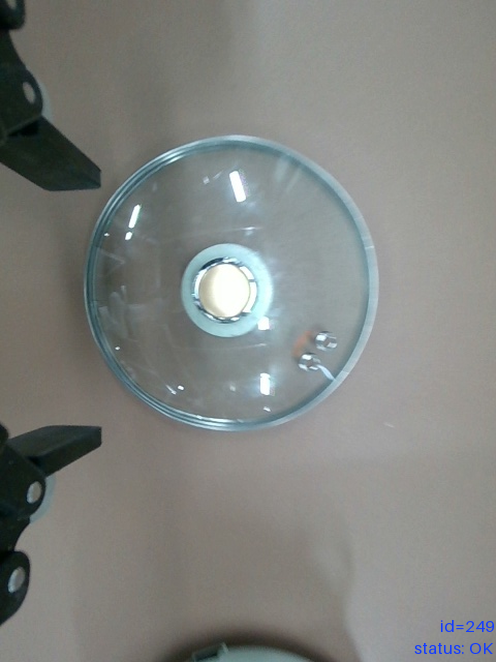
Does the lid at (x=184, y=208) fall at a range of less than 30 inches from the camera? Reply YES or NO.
YES.

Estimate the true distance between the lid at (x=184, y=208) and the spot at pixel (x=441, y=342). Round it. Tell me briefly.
About 10 inches.

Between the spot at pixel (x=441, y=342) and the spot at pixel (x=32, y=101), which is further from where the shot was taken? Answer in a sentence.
It would be the spot at pixel (x=441, y=342).

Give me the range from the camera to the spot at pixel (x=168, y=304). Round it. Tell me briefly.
Somewhere near 13 inches.

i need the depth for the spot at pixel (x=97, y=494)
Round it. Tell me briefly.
Close to 14 inches.

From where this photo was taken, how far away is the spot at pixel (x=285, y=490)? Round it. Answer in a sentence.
Its depth is about 14 inches.

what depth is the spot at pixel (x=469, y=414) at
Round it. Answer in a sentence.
It's roughly 13 inches from the lens.

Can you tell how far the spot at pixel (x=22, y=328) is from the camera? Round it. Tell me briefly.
Roughly 13 inches.

